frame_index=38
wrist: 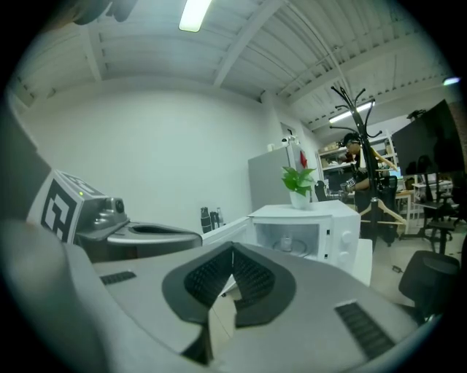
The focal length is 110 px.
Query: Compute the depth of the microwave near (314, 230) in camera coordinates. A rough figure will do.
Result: ~482 millimetres.
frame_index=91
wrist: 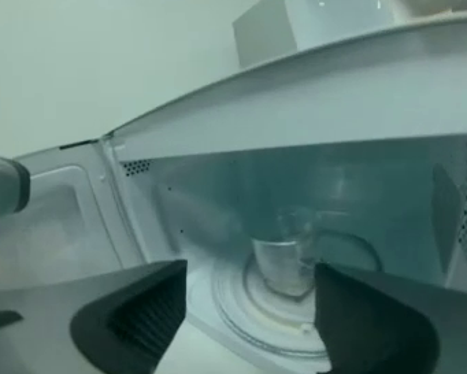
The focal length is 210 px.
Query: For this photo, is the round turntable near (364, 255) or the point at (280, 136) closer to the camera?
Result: The point at (280, 136).
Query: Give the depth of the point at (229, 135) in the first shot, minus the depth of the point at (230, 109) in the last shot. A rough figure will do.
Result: 1200 millimetres.
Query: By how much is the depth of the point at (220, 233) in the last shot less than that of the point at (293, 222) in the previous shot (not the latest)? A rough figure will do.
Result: 50 millimetres.
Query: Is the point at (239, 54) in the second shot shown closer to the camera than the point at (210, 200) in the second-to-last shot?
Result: Yes.
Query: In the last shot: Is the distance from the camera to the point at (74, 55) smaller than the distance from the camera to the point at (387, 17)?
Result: No.
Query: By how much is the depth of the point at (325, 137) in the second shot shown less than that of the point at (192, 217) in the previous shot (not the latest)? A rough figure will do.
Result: 916 millimetres.
